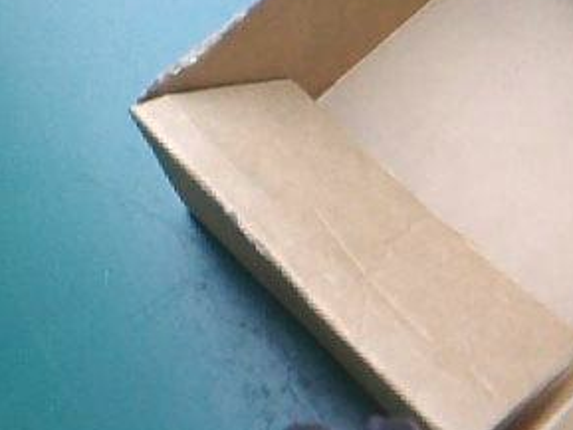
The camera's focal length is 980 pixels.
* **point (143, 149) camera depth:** 474 millimetres
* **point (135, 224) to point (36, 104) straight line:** 82 millimetres
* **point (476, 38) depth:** 453 millimetres
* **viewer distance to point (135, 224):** 462 millimetres
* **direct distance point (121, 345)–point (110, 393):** 22 millimetres
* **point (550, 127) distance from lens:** 434 millimetres
